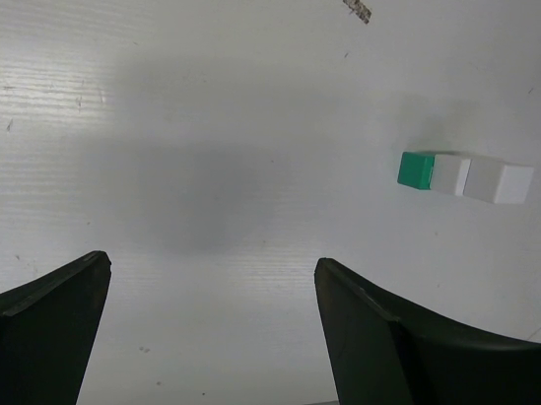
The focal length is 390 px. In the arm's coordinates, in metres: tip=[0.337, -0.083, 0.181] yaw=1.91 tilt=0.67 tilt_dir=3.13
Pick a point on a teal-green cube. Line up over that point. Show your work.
Teal-green cube: pixel (417, 165)
Spot straight below the gripper: (162, 188)
Gap right in the image: about 0.220 m
Gap up in the image: about 0.017 m
Image right, in the arm's axes = (cos(yaw), sin(yaw)) = (cos(1.91), sin(1.91)) = (-0.333, 0.943)
Image up, in the arm's axes = (-sin(yaw), cos(yaw)) = (-0.943, -0.333)
Move = gap right * image right + gap up * image up = 0.220 * (-0.333, 0.943) + 0.017 * (-0.943, -0.333) = (-0.089, 0.202) m
Goal = tip + move = (0.337, -0.083) + (-0.089, 0.202) = (0.248, 0.119) m
Distance to move = sqrt((-0.089)^2 + 0.202^2) = 0.221 m
Lined up to begin with (within 0.02 m)? 0.221 >= 0.02, so no
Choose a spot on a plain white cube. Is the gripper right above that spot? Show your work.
Plain white cube: pixel (496, 181)
Spot straight below the gripper: (162, 188)
Gap right in the image: about 0.235 m
Gap up in the image: about 0.011 m
Image right, in the arm's axes = (cos(yaw), sin(yaw)) = (cos(1.91), sin(1.91)) = (-0.333, 0.943)
Image up, in the arm's axes = (-sin(yaw), cos(yaw)) = (-0.943, -0.333)
Move = gap right * image right + gap up * image up = 0.235 * (-0.333, 0.943) + 0.011 * (-0.943, -0.333) = (-0.089, 0.218) m
Goal = tip + move = (0.337, -0.083) + (-0.089, 0.218) = (0.248, 0.135) m
Distance to move = sqrt((-0.089)^2 + 0.218^2) = 0.235 m
Lined up (within 0.02 m)? 0.235 >= 0.02, so no
